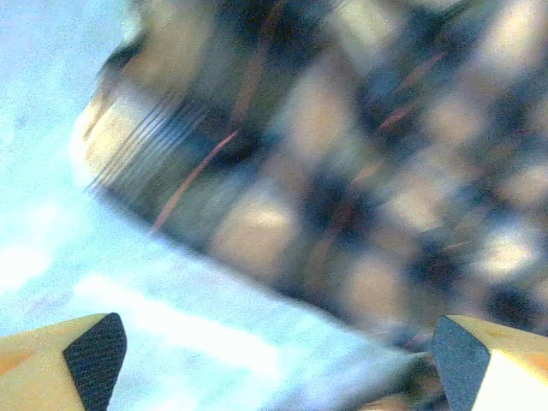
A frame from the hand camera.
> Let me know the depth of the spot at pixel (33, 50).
20.1 cm
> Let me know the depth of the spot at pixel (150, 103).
22.6 cm
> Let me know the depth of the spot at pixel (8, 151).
20.6 cm
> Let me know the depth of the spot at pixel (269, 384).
29.9 cm
